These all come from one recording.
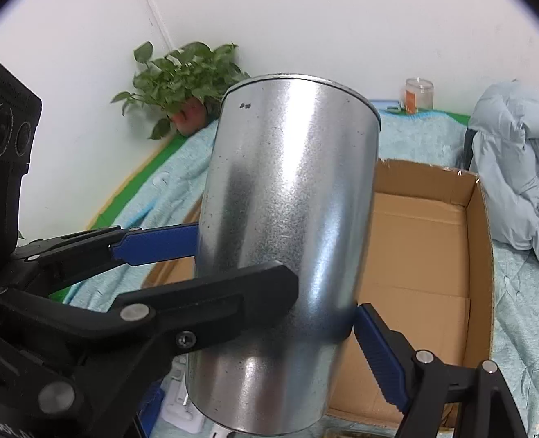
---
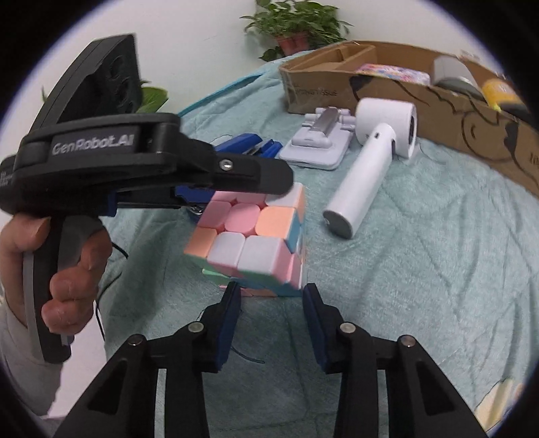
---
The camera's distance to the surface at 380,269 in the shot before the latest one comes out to 313 mm.
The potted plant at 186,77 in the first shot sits 663 mm from the camera.
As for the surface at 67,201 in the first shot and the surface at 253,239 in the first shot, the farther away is the surface at 67,201 in the first shot.
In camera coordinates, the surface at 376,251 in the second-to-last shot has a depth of 336 mm.
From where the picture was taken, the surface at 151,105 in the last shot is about 265 mm away.
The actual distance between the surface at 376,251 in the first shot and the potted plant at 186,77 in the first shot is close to 715 mm.
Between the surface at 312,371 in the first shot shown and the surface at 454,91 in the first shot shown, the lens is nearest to the surface at 312,371 in the first shot shown.
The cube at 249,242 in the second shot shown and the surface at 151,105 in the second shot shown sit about 341 mm from each other.
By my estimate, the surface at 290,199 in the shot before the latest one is 90 mm from the camera.
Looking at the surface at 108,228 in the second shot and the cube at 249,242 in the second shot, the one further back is the surface at 108,228 in the second shot.
